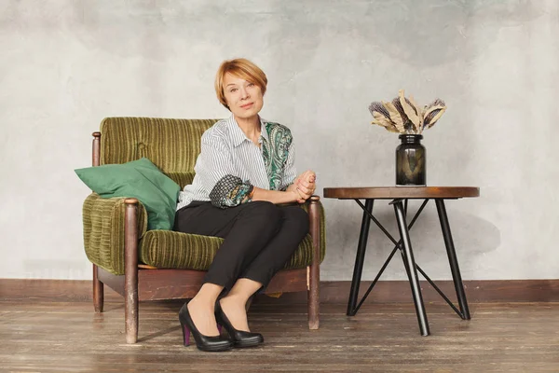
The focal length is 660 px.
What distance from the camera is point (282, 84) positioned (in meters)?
3.45

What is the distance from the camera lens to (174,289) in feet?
7.78

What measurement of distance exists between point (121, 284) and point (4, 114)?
1.55 metres

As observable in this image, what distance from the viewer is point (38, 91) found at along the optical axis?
11.4 feet

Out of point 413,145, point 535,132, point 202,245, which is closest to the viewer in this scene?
point 202,245

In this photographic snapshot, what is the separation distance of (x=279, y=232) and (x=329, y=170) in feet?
3.55

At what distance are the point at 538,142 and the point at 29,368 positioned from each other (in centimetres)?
267

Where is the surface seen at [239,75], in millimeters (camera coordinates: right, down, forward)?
(-157, -441, 2623)

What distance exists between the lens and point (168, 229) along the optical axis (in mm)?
2551

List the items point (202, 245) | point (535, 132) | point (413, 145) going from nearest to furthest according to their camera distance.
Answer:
1. point (202, 245)
2. point (413, 145)
3. point (535, 132)

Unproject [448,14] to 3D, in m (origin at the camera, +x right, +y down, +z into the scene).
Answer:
(0.88, -0.89, 3.44)

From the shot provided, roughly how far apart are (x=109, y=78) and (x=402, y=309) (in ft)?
6.21

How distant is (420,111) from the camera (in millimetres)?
2781

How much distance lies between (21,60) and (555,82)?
2.78 metres

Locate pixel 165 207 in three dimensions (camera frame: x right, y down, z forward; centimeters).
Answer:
(-44, 8, 258)

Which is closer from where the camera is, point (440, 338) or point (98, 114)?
point (440, 338)

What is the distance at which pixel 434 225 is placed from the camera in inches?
136

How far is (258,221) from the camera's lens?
2322 millimetres

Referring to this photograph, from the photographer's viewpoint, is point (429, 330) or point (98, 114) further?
point (98, 114)

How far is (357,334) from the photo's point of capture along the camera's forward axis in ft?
8.26

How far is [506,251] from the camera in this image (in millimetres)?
3455

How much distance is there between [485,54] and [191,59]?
1.53 metres

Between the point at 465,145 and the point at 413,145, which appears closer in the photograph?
the point at 413,145
